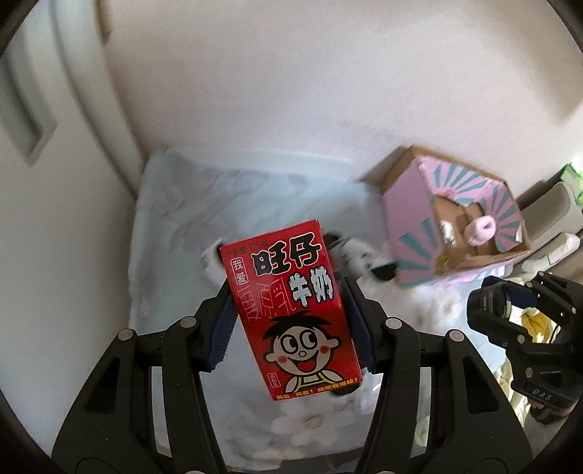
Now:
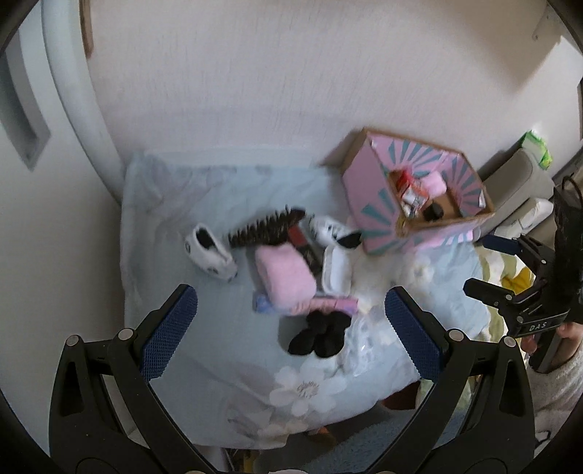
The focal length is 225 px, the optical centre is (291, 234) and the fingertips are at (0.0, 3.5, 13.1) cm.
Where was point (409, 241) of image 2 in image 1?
[445, 278]
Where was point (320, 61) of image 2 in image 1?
[373, 63]
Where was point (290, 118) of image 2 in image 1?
[332, 126]
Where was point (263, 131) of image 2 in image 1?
[301, 137]
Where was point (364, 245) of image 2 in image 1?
[397, 277]
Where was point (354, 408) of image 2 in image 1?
[355, 442]
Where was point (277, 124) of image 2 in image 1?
[317, 131]
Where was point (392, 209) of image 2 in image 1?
[434, 243]
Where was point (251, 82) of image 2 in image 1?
[292, 79]
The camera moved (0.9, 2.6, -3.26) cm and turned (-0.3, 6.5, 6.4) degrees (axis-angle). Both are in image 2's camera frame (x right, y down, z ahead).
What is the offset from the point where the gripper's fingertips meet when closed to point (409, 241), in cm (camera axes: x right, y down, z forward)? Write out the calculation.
Match in image 1: (445, 278)
Lens distortion: too large to triangulate
Depth ≈ 30.9 cm
Right of the camera ≈ 17.9 cm
Down from the camera ≈ 1.1 cm
From the fingertips = (right, down, depth) − fingertips = (17.9, 1.1, 30.9) − (0.0, 3.5, 13.1) = (17.9, -2.4, 17.8) cm
Between the fingers? no
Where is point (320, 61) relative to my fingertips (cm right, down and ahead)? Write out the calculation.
Match in image 1: (373, 63)
Lens distortion: too large to triangulate
Depth ≈ 21.7 cm
Right of the camera ≈ 3.6 cm
Down from the camera ≈ -21.4 cm
From the fingertips = (right, down, depth) − fingertips = (3.6, -21.4, 21.7) − (0.0, 3.5, 13.1) = (3.6, -24.9, 8.6) cm
Between the fingers? no
